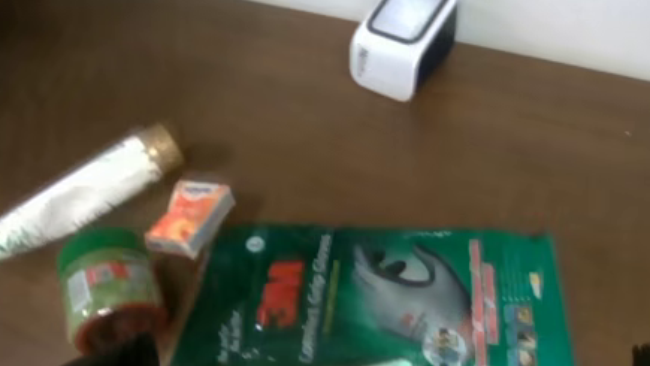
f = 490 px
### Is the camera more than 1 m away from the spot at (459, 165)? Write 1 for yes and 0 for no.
0

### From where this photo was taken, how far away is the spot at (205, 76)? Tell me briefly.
0.644 m or so.

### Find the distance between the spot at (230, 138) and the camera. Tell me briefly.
Roughly 0.558 m.

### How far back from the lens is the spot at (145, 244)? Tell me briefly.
That's 0.474 m.

